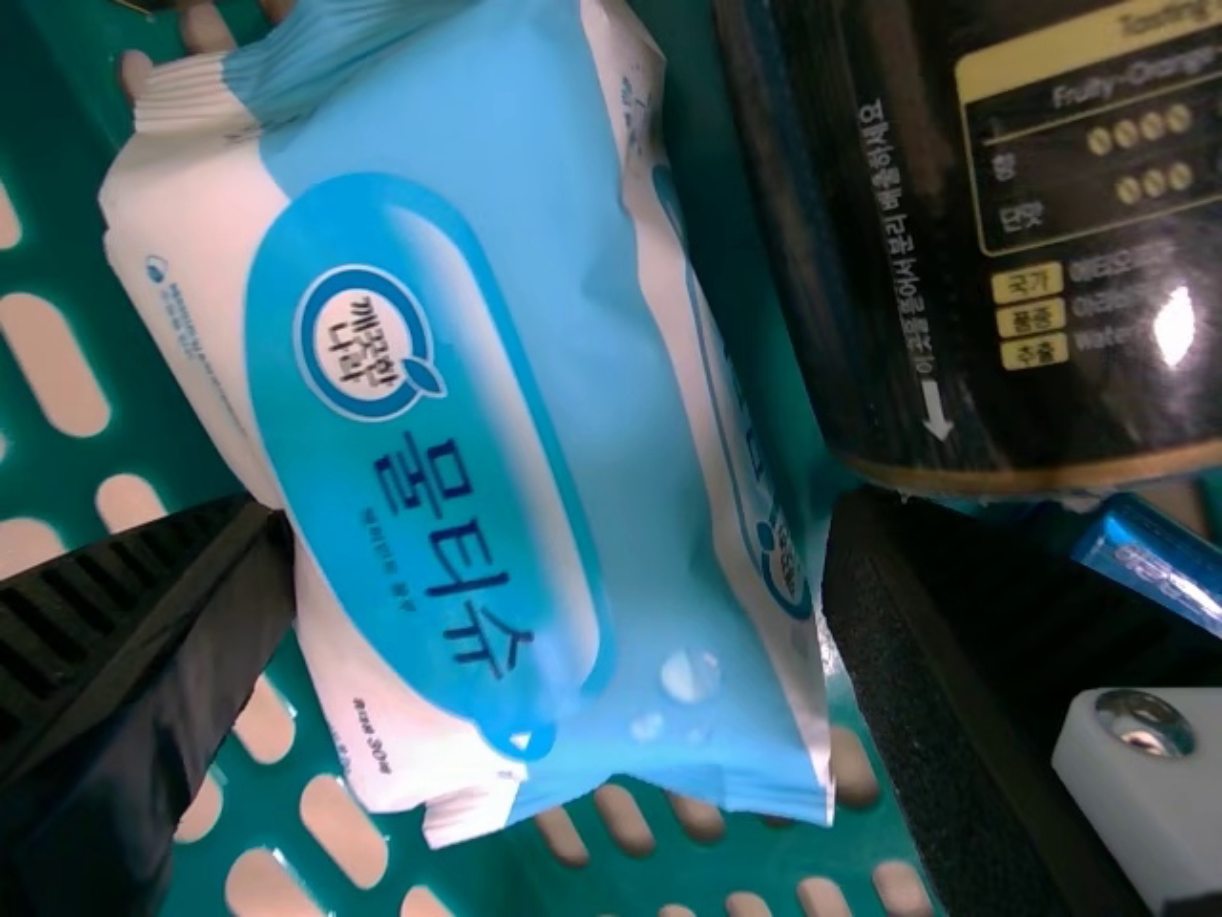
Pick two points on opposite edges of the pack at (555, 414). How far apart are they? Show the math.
Actual span ≈ 7.2 cm
Edges: (260, 501), (731, 363)
Apparent span = √((731 − 260)² + (501 − 363)²) = 491 px
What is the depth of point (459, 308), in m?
0.090
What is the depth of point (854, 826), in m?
0.163
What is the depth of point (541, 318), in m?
0.091
